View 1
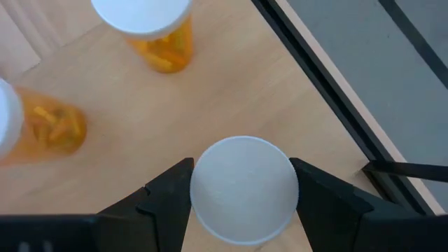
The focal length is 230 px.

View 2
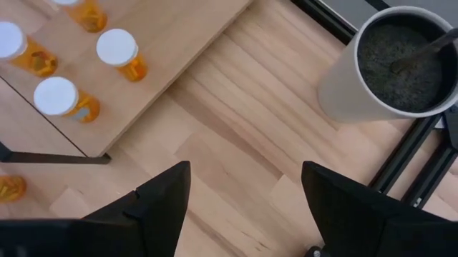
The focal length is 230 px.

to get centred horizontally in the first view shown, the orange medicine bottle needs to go right.
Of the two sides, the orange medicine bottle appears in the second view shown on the left.
